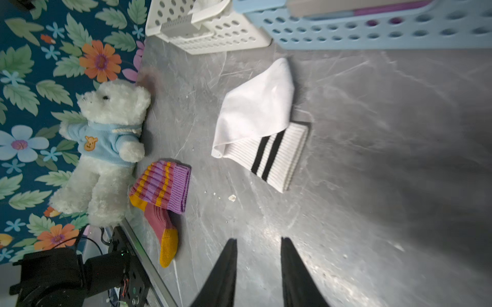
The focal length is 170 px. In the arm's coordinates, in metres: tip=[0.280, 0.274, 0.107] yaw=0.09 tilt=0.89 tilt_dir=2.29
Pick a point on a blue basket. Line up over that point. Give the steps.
Blue basket: pixel (451, 23)
Where the gripper would land: (312, 222)
Offset right in the image ~ 0.108 m
Offset up in the image ~ 0.125 m
Image right, in the arm's axes = (cos(yaw), sin(yaw)) = (cos(0.09), sin(0.09)) = (0.996, 0.090)
Image up, in the arm's axes = (-sin(yaw), cos(yaw)) = (-0.090, 0.996)
Move = offset right * image right + offset up * image up = 0.108 * (0.996, 0.090) + 0.125 * (-0.090, 0.996) = (0.096, 0.134) m
Goal = tip + move = (0.280, 0.274) + (0.096, 0.134) = (0.376, 0.408) m
Length of the move = sqrt(0.096**2 + 0.134**2) = 0.165 m
Lined up before moving (within 0.02 m)? 0.165 >= 0.02, so no
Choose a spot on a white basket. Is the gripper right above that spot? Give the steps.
White basket: pixel (231, 34)
Where the gripper would land: (312, 222)
Offset right in the image ~ -0.072 m
Offset up in the image ~ 0.209 m
Image right, in the arm's axes = (cos(yaw), sin(yaw)) = (cos(0.09), sin(0.09)) = (0.996, 0.090)
Image up, in the arm's axes = (-sin(yaw), cos(yaw)) = (-0.090, 0.996)
Move = offset right * image right + offset up * image up = -0.072 * (0.996, 0.090) + 0.209 * (-0.090, 0.996) = (-0.091, 0.202) m
Goal = tip + move = (0.280, 0.274) + (-0.091, 0.202) = (0.189, 0.476) m
Length of the move = sqrt((-0.091)**2 + 0.202**2) = 0.222 m
Lined up (within 0.02 m)? 0.222 >= 0.02, so no
